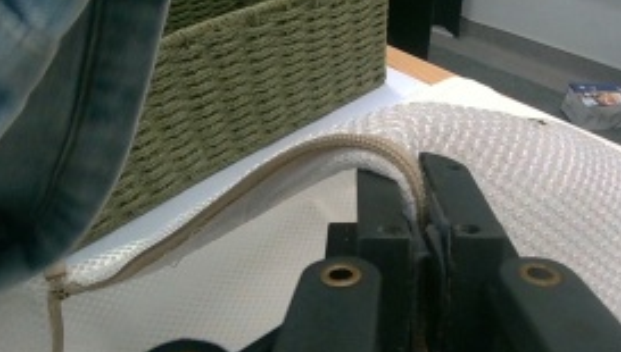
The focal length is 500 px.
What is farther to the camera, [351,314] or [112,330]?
[112,330]

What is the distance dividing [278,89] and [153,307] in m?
0.206

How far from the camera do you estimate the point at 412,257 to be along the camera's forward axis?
78mm

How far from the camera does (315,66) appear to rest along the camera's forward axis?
16.32 inches

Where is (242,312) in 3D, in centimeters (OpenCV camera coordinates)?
(-3.6, 7.3, 27.2)

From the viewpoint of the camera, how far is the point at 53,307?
25.6 centimetres

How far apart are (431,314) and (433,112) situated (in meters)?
0.105

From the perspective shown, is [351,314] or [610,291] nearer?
[351,314]

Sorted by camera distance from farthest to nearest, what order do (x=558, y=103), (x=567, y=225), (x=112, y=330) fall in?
1. (x=558, y=103)
2. (x=112, y=330)
3. (x=567, y=225)

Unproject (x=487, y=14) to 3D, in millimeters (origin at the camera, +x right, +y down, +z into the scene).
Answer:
(622, -567, 1664)

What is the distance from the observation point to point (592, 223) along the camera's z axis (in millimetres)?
167

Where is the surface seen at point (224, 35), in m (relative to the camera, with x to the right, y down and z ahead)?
(-0.059, -0.098, 0.350)

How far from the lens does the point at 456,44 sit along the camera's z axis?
1.745 meters

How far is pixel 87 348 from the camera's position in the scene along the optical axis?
0.254 meters

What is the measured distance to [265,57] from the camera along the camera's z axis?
0.380 m

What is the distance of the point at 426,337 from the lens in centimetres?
8.1

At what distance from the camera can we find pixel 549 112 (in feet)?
4.651

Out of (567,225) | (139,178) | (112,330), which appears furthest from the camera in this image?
(139,178)

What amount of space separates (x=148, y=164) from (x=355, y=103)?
196 mm

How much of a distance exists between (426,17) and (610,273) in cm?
129.6

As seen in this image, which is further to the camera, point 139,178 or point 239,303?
point 139,178

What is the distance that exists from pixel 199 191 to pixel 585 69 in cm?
151.4

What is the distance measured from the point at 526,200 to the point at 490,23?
169.7 cm
